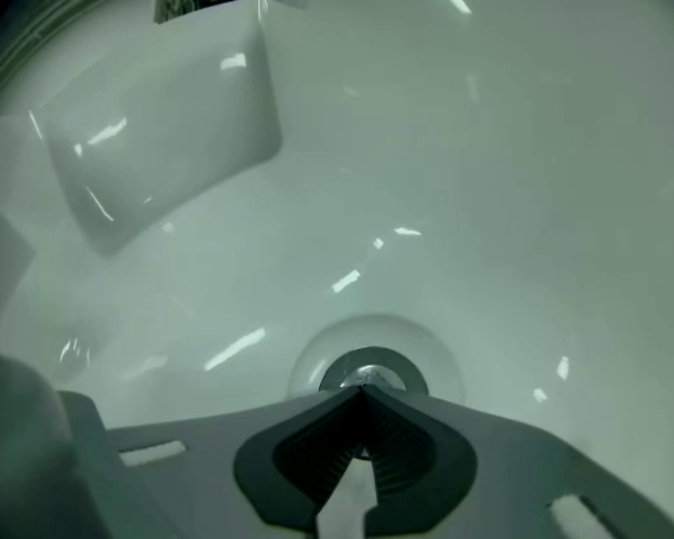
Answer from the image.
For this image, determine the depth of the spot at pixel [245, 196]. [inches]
The spot at pixel [245, 196] sits about 15.9 in away.

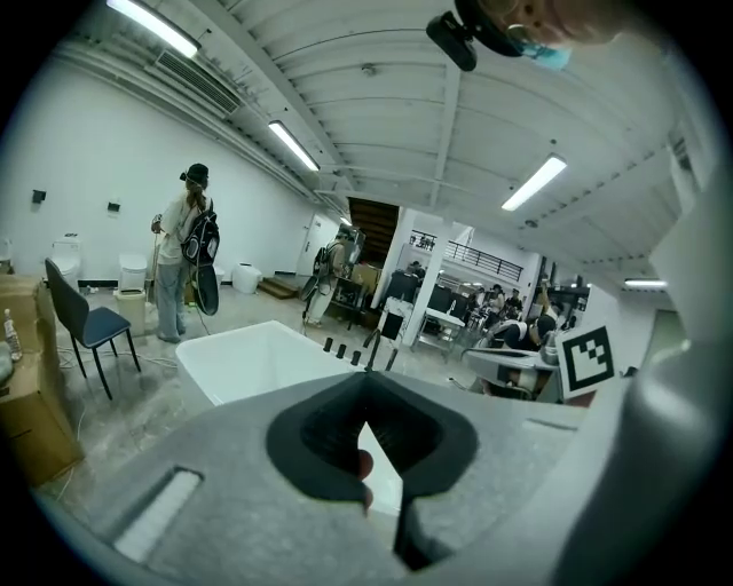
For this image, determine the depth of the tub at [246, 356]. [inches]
The tub at [246, 356] sits about 36.9 in away.

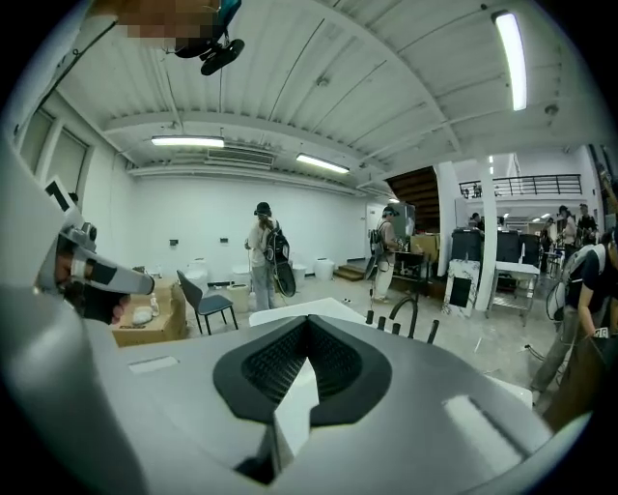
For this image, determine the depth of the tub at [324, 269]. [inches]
The tub at [324, 269] sits about 146.6 in away.

